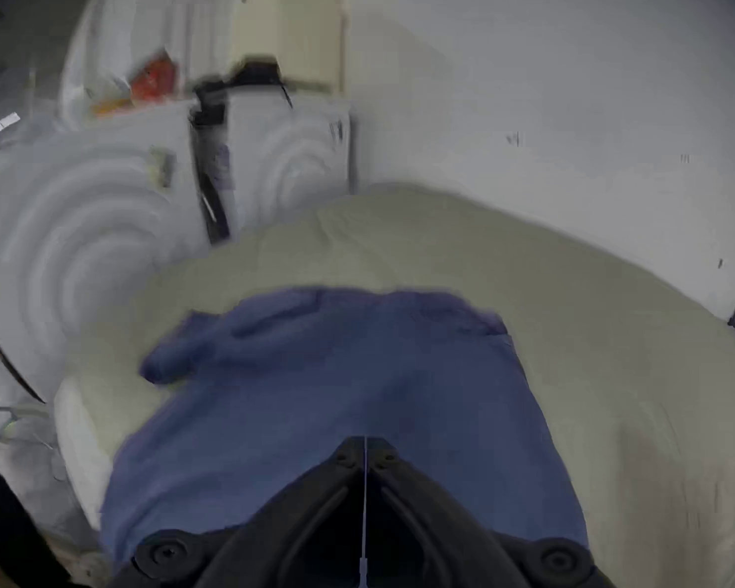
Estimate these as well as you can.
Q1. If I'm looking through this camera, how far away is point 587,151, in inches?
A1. 27.0

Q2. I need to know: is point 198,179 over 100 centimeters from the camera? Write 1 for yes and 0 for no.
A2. 0

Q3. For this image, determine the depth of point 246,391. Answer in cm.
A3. 24.1

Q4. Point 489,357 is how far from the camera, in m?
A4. 0.294

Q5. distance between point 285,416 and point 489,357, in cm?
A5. 22.5

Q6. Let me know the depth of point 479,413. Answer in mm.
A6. 235

